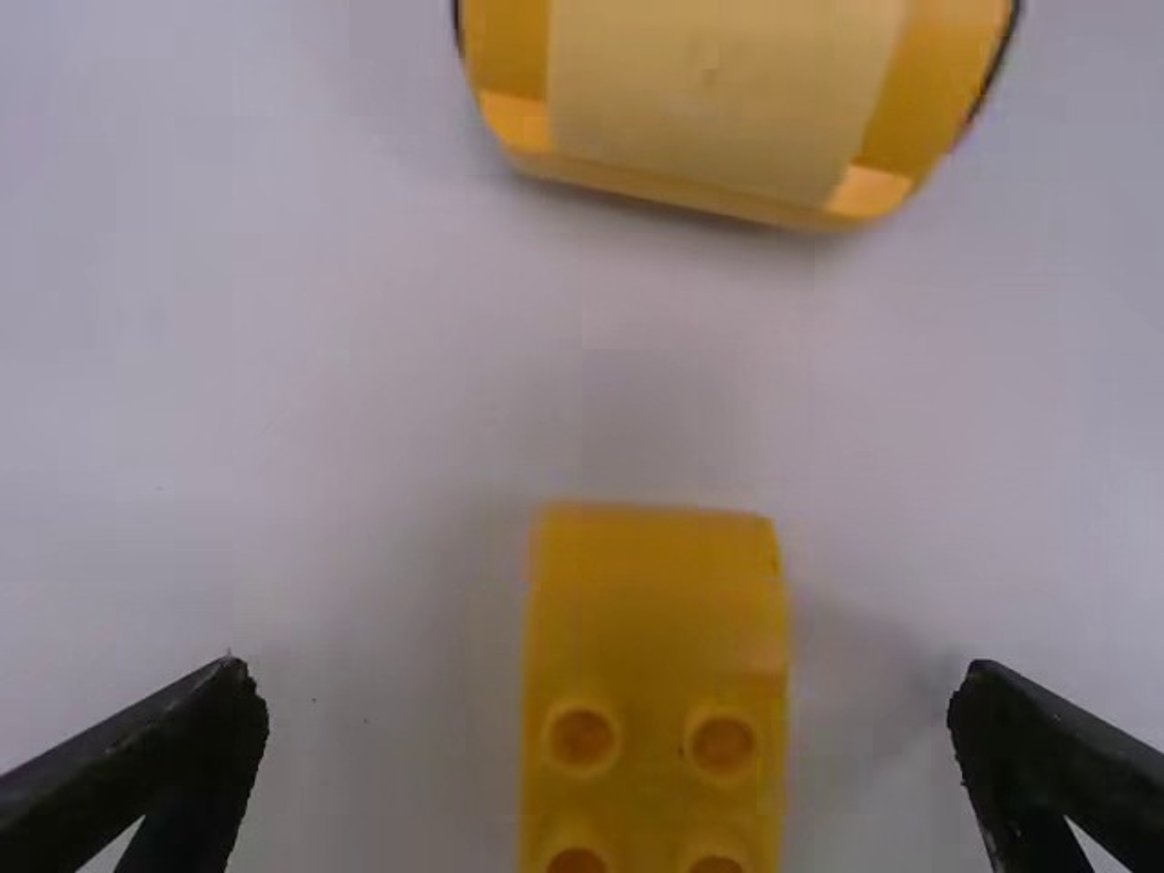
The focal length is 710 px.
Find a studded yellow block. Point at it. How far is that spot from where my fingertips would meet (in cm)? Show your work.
Where the fingertips would meet: at (601, 701), depth ≈ 9.5 cm
Studded yellow block: at (657, 684), depth ≈ 8.1 cm
Ahead = object depth - fingertip depth = 8.1 - 9.5 = -1.4 cm
Right of the fingertips ≈ 0.6 cm
Down from the fingertips ≈ -0.7 cm
Distance = √(ahead² + right² + down²) = √((-1.4)² + 0.6² + (-0.7)²) = 1.7 cm
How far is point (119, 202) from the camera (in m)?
0.10
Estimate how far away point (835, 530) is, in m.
0.10
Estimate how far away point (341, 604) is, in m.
0.11
